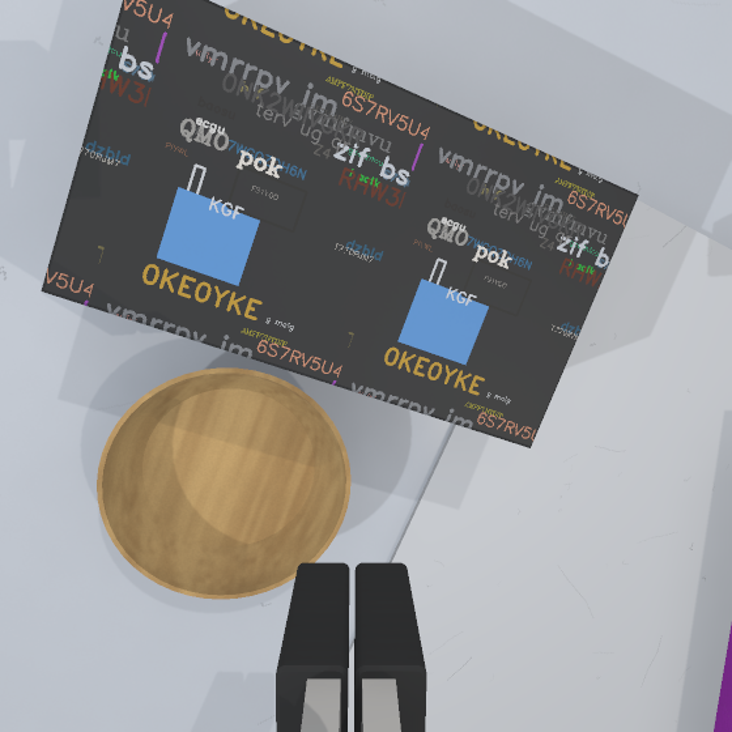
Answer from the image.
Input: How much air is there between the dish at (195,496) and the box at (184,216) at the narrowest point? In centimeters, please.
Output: approx. 0.9 cm
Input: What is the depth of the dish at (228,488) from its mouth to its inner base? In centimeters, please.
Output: approx. 1.5 cm
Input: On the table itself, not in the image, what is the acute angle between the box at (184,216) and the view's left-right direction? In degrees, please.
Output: approx. 21 deg
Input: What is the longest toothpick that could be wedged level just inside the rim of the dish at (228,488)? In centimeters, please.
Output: approx. 7.4 cm
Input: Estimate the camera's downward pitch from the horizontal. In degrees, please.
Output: approx. 74 deg
